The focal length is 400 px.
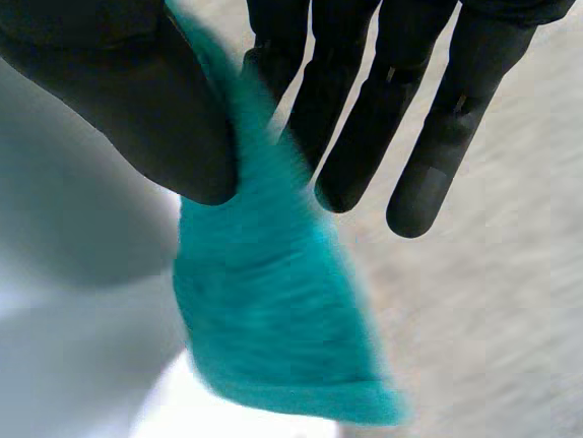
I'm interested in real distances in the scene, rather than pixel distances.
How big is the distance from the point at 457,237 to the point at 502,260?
0.067 meters

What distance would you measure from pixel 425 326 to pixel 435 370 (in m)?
0.066

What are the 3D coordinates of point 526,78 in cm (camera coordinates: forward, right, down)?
(53.3, 31.3, -18.6)

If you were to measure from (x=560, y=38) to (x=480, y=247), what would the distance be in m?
0.290

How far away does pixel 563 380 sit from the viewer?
525mm

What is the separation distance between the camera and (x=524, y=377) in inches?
21.16

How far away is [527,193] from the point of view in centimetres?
54.1

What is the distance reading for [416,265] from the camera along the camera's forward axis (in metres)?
0.575

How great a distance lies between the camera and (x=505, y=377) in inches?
21.38

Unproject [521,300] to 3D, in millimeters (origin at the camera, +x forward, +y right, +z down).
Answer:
(537, 309, 109)

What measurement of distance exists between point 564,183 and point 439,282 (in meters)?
0.208

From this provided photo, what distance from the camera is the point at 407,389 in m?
0.585

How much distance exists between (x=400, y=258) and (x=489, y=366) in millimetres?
189

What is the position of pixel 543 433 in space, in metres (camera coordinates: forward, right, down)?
(0.533, 0.339, 0.288)

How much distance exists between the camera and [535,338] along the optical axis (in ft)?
1.747

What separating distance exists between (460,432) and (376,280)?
246 mm

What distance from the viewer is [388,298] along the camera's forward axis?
0.585 meters

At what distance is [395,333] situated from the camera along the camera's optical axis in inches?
23.04
